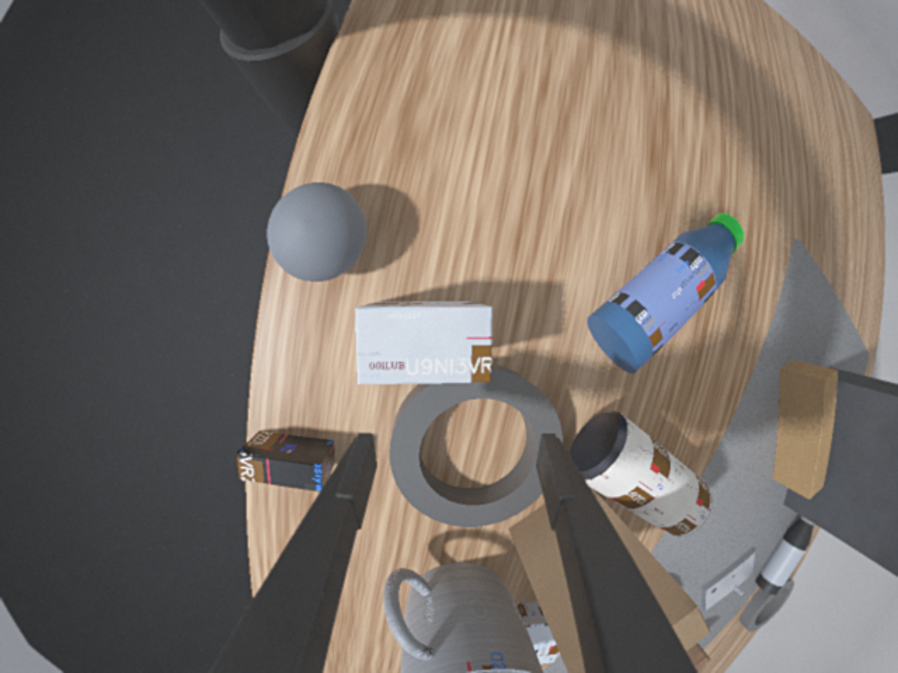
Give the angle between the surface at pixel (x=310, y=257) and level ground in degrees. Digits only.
37

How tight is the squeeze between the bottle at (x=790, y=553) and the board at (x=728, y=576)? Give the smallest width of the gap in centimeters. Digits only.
2.9

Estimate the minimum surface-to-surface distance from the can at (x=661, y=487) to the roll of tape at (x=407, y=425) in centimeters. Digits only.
1.0

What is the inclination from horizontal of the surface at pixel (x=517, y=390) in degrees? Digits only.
0

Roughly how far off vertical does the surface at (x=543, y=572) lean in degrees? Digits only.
0

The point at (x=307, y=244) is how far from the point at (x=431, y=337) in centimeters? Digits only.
7.9

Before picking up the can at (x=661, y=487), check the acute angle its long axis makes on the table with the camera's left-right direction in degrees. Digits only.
36

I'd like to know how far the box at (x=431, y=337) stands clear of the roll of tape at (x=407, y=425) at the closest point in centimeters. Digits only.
0.6

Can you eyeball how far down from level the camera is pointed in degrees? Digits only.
81

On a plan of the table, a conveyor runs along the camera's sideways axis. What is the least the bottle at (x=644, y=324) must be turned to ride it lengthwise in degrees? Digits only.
38

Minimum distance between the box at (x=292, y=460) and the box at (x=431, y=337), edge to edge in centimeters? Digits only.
6.7

